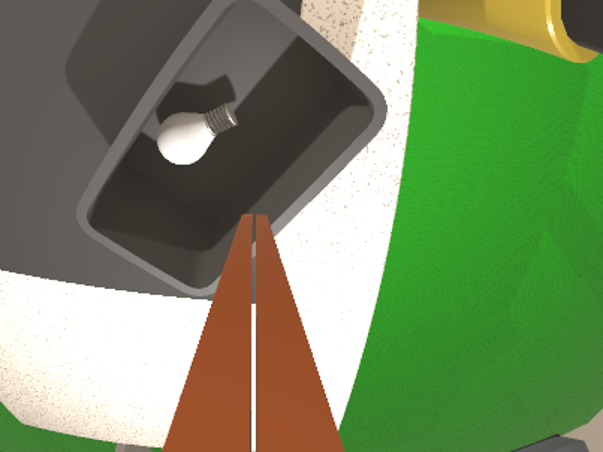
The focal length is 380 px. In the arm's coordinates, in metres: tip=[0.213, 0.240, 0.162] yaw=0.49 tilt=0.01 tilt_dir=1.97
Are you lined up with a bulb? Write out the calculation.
Bulb: at (192, 133)
Where the gripper would land: (254, 97)
Error right in the picture ≈ -0.040 m
Error up in the picture ≈ -0.015 m
Picture right, in the arm's axes = (cos(yaw), sin(yaw)) = (cos(0.49), sin(0.49)) = (0.882, 0.471)
Picture up, in the arm's axes = (-sin(yaw), cos(yaw)) = (-0.471, 0.882)
Move = error right · picture right + error up · picture up = -0.040 · (0.882, 0.471) + (-0.015) · (-0.471, 0.882) = (-0.028, -0.032) m
Goal = tip + move = (0.213, 0.240) + (-0.028, -0.032) = (0.185, 0.208) m
Distance to move = √((-0.028)² + (-0.032)²) = 0.043 m
Lined up (within 0.02 m)? 0.043 ≥ 0.02, so no
